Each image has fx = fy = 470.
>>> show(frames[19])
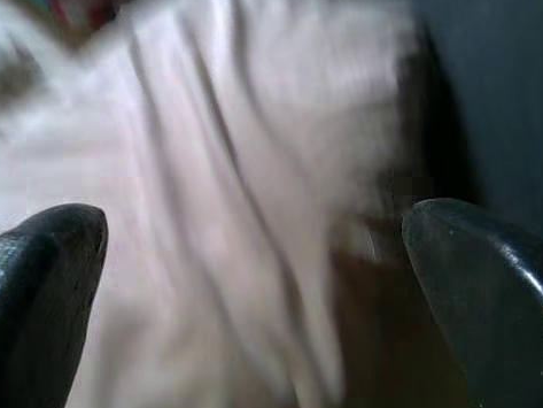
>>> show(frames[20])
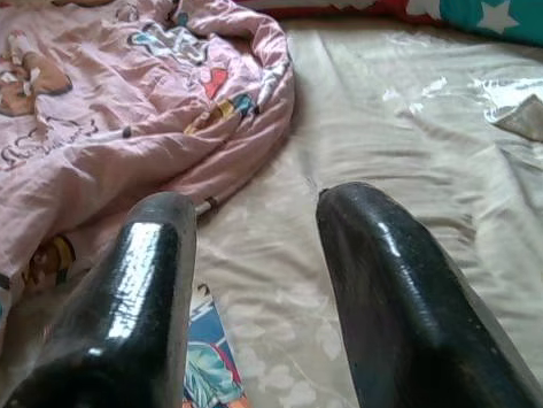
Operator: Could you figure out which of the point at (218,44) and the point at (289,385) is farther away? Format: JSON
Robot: {"value": "point at (218,44)"}
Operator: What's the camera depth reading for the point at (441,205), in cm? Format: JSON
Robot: {"value_cm": 49.8}
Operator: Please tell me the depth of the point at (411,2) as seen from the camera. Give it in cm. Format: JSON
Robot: {"value_cm": 86.9}
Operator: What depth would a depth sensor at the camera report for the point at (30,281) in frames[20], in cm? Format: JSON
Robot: {"value_cm": 39.1}
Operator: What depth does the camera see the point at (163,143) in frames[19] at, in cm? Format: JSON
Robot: {"value_cm": 34.6}
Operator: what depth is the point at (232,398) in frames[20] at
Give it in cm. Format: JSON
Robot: {"value_cm": 31.5}
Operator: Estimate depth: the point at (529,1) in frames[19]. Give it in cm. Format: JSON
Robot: {"value_cm": 34.0}
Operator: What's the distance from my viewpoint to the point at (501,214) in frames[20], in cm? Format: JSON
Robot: {"value_cm": 48.0}
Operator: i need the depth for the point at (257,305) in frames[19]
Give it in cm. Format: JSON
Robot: {"value_cm": 24.5}
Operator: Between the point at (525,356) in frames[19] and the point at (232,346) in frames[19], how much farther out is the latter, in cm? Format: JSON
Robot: {"value_cm": 16.1}
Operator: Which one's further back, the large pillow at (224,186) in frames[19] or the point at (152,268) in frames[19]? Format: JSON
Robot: {"value": "large pillow at (224,186) in frames[19]"}
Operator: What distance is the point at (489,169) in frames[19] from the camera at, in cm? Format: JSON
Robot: {"value_cm": 39.3}
